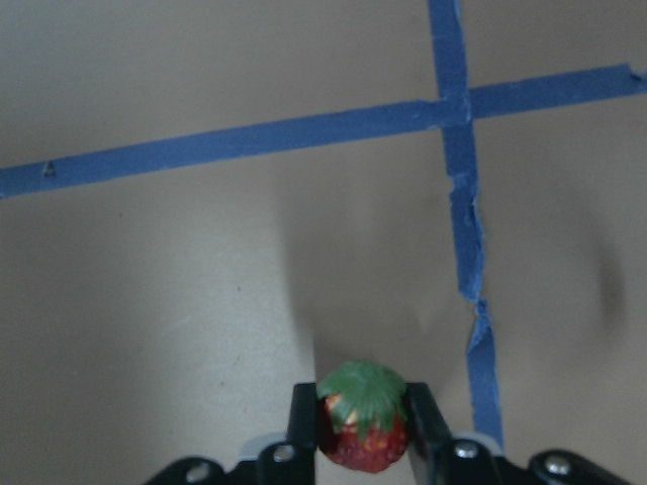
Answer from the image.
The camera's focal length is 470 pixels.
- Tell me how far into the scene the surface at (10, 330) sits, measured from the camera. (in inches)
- Roughly 6.6 inches from the viewpoint.
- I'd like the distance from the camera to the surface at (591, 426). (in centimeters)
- The depth is 15.8 centimeters.
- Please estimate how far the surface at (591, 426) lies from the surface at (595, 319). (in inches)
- roughly 1.5 inches
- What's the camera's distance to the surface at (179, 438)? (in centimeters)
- Around 16.7 centimeters.
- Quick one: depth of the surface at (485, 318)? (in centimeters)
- Approximately 15.5 centimeters.
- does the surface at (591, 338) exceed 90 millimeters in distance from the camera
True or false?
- True
